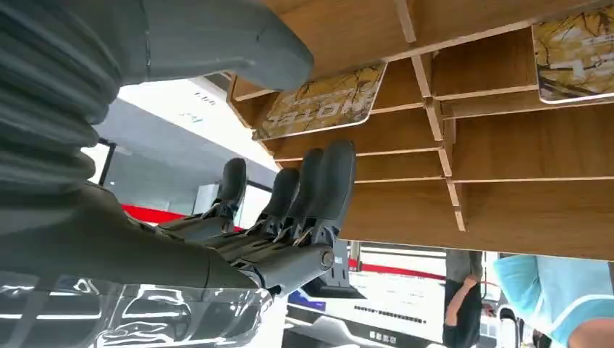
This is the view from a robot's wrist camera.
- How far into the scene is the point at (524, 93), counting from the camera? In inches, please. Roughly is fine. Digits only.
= 5
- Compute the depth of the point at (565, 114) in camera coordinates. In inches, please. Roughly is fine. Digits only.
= 6
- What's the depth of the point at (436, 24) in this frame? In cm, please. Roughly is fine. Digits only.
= 12
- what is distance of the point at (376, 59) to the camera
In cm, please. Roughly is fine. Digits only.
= 13
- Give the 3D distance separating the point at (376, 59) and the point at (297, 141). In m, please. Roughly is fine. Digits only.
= 0.09
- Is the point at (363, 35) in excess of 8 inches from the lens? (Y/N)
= N
